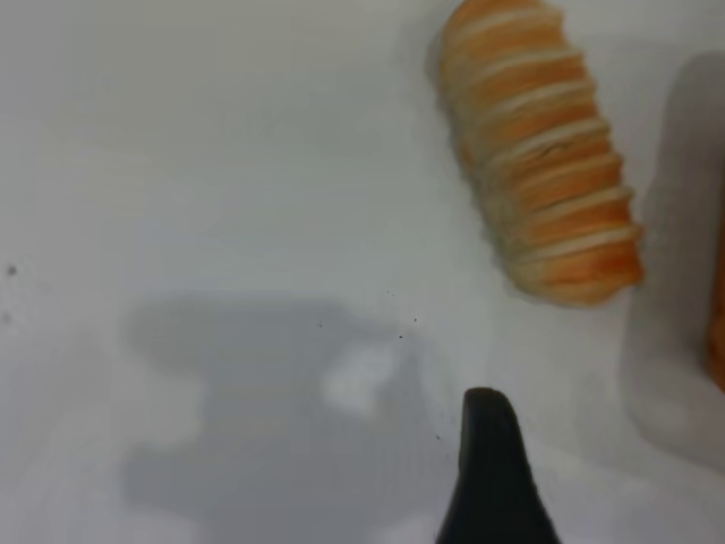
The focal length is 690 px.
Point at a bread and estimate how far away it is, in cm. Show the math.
Position in the image: (539, 159)
Edge pixels: (468, 175), (607, 124)
Span in the image = sqrt((607 - 468)^2 + (175 - 124)^2) = 148 px
Real span: about 6.4 cm
Depth = focal length * real span / span in the image = 690 * 6.4 / 148 = 29.8 cm
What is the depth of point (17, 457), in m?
0.282
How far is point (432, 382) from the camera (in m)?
0.313
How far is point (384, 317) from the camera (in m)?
0.314
